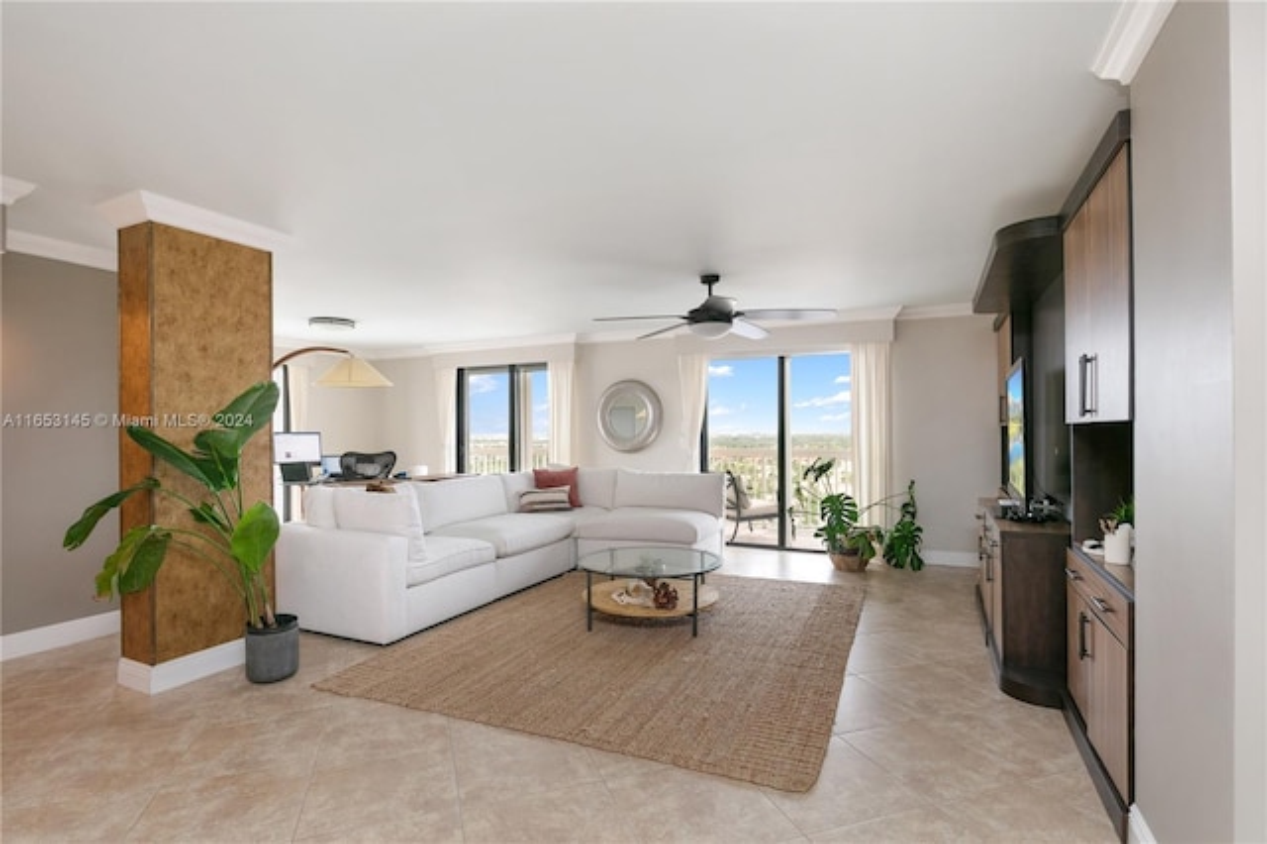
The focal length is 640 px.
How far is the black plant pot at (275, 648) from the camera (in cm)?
335.4
